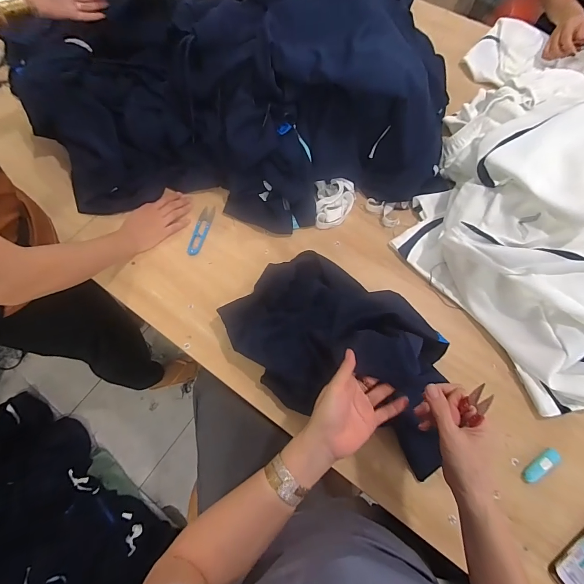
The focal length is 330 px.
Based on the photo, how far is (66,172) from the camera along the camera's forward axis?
734 mm

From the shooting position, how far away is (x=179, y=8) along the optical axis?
58.8cm

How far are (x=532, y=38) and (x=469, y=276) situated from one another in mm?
748

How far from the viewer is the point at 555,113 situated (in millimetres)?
571

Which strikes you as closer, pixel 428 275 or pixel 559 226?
pixel 559 226

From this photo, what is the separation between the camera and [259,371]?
0.58 metres

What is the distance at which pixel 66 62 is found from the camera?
68.0 centimetres

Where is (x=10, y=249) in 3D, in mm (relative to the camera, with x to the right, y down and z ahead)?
(-336, -51, 383)

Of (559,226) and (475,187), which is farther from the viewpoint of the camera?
(475,187)

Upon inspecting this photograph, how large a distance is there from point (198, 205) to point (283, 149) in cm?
21.7

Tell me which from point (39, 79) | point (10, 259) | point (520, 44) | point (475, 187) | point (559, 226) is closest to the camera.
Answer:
point (10, 259)

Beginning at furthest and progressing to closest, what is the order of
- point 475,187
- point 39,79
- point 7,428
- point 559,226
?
point 7,428
point 39,79
point 475,187
point 559,226

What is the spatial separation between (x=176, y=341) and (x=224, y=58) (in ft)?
1.68

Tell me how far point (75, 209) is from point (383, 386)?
71.5 centimetres

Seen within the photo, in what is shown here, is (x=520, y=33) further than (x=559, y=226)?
Yes

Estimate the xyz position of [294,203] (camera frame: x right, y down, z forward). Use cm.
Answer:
(0.4, -18.1, 67.1)

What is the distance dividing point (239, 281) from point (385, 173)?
1.211ft

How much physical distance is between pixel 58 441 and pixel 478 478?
1.34 meters

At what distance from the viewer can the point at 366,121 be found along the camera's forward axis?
0.60 metres

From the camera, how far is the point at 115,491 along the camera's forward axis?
113.2cm

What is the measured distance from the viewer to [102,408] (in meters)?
1.22

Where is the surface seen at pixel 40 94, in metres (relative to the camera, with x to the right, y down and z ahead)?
(-0.494, -0.387, 0.624)

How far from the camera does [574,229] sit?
0.50m
